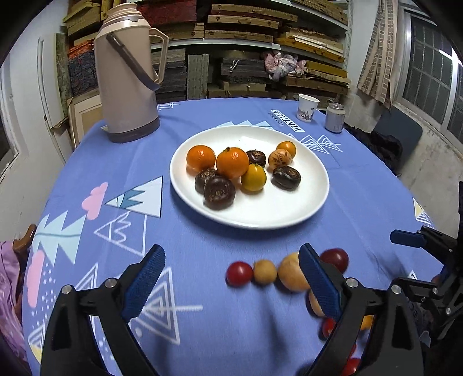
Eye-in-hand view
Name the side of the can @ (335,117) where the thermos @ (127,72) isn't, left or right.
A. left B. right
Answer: B.
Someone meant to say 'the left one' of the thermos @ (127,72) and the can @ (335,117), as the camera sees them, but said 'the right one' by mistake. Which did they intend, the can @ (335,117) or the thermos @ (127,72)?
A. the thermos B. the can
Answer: A.
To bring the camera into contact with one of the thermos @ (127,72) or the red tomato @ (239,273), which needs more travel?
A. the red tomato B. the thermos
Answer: B.
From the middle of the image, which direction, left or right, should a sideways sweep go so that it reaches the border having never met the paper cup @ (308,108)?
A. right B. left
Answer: B.
